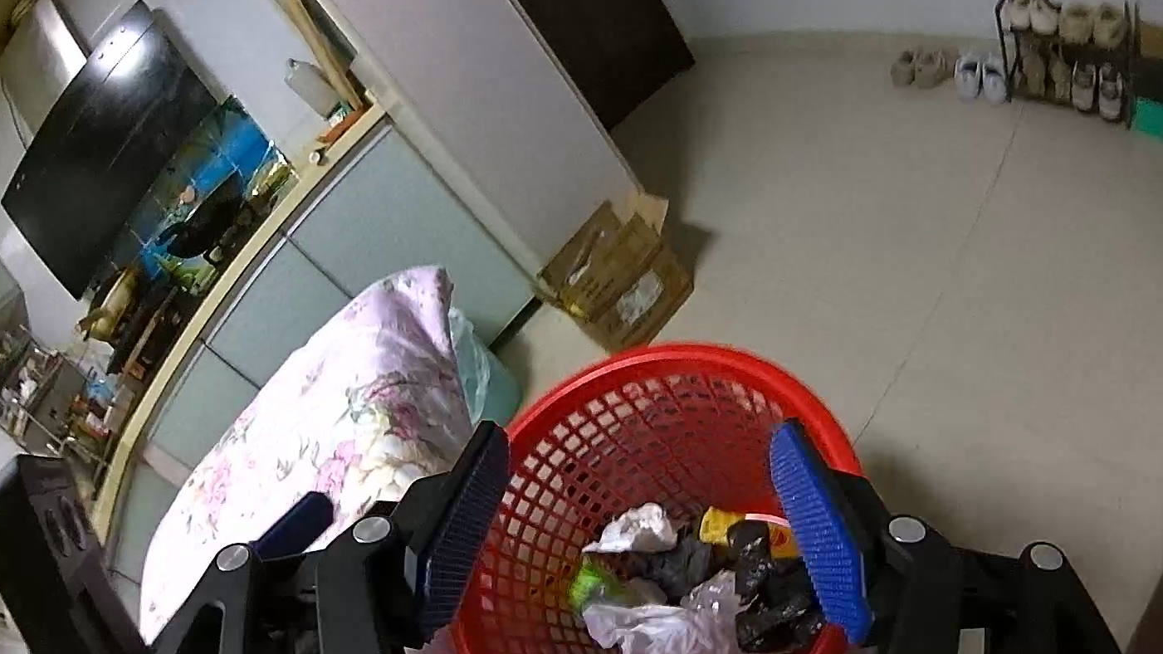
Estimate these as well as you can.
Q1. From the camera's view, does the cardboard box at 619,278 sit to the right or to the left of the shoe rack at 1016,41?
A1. Left

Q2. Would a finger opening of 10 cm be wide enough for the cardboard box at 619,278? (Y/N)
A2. N

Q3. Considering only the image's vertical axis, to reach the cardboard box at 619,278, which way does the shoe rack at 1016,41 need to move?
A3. Down

